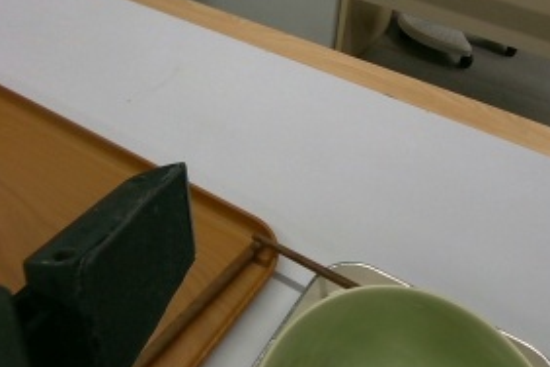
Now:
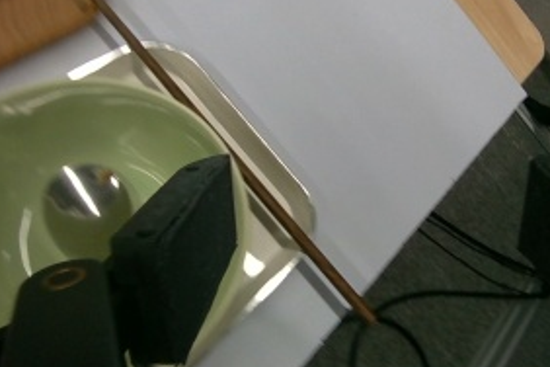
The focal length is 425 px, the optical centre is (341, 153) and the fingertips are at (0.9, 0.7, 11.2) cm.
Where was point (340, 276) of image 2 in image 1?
out of view
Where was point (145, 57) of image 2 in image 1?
[331, 276]
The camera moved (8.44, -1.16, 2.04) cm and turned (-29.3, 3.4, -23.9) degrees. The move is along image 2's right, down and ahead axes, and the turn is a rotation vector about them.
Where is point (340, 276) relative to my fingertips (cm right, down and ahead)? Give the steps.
Same point in image 1: out of view, so can't triangulate
Depth by eye ~ 23.6 cm
Right of the camera = (x - centre x) * depth / focal length = (340 - 341) * 23.6 / 425 = -0.1 cm
Down from the camera = (y - centre y) * depth / focal length = (276 - 153) * 23.6 / 425 = 6.8 cm
From the fingertips = (right, down, depth) - fingertips = (-0.1, 6.8, 23.6) - (0.9, 0.7, 11.2) = (-1.0, 6.1, 12.4) cm
If I closed now, would that point be between the fingertips? no
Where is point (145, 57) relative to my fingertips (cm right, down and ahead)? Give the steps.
Same point in image 1: (331, 276)
Lens distortion: small
Corrected for the turn = (331, 276) rotated by (29.3, -3.4, 23.9) degrees = (303, 40)
Shift in x = 303 - 145 = 158 px
Pixels from centre = 303 - 341 = -38 px
Depth = (focal length * move right - pixels from centre * move ahead) / shift = (425 * 8.44 - (-38) * 2.04) / 158 = (3587 - (-77.52)) / 158 = 3664.52 / 158 = 23.2 cm
Right of the camera = (x - centre x) * depth / focal length = (145 - 341) * 23.2 / 425 = -10.7 cm
Down from the camera = (y - centre y) * depth / focal length = (57 - 153) * 23.2 / 425 = -5.2 cm
From the fingertips = (right, down, depth) - fingertips = (-10.7, -5.2, 23.2) - (0.9, 0.7, 11.2) = (-11.6, -5.9, 12.0) cm
If I closed now, would that point be between the fingertips? no
